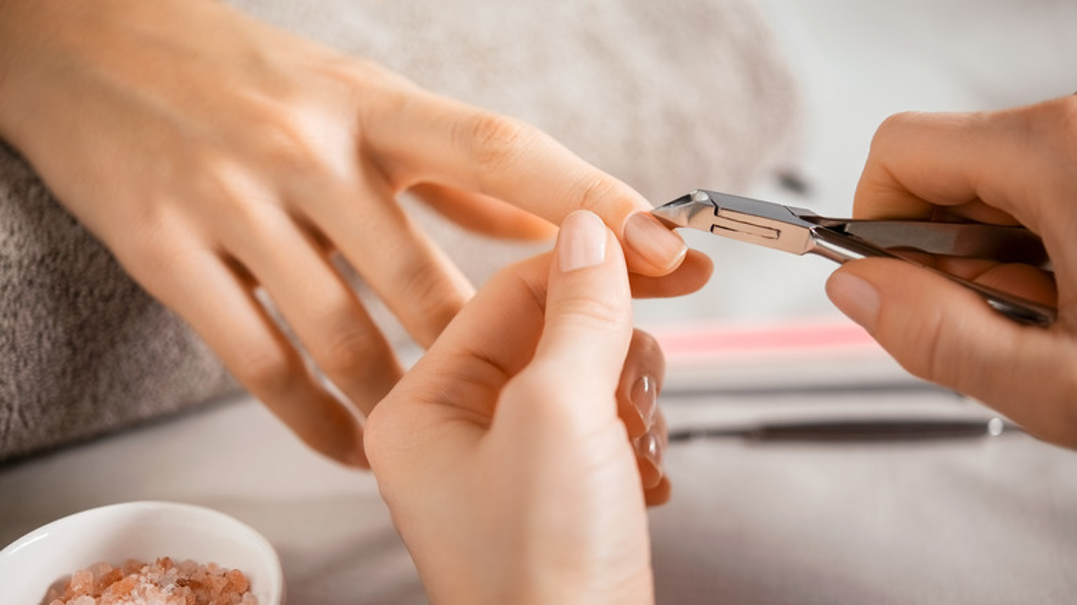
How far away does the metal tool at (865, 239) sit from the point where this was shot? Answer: Approx. 27.8cm.
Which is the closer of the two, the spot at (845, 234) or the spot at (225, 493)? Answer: The spot at (845, 234).
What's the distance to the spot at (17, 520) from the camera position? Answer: Approx. 32.3cm.
